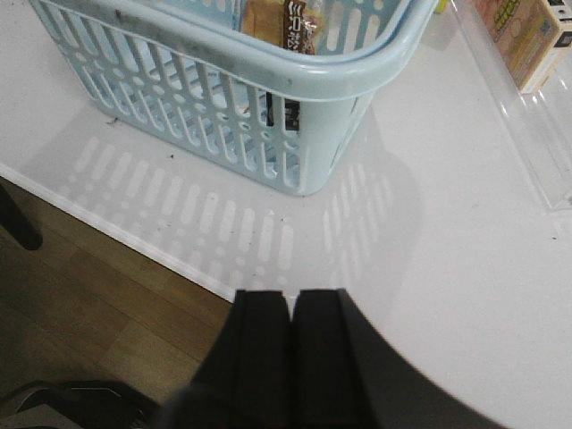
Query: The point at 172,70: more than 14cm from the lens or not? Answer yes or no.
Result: yes
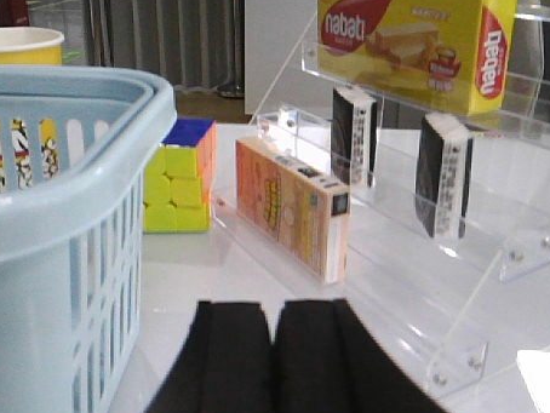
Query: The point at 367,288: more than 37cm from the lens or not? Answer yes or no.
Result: yes
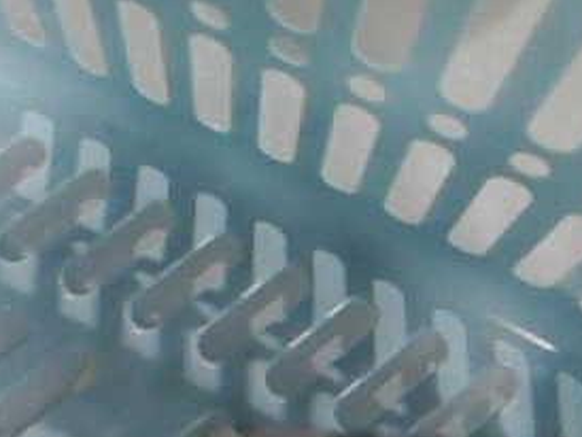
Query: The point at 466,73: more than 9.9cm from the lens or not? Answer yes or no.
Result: yes
